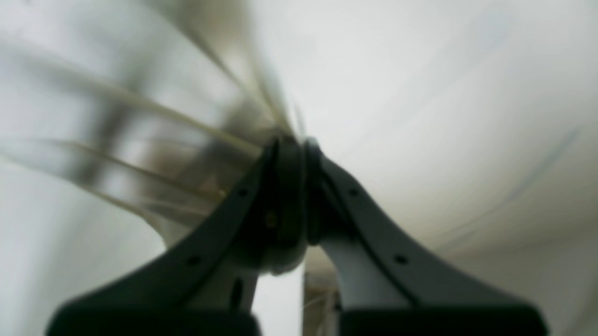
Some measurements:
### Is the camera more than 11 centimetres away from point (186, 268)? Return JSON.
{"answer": false}

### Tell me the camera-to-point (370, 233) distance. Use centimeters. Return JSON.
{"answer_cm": 6.7}

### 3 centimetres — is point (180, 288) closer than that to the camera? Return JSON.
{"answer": false}

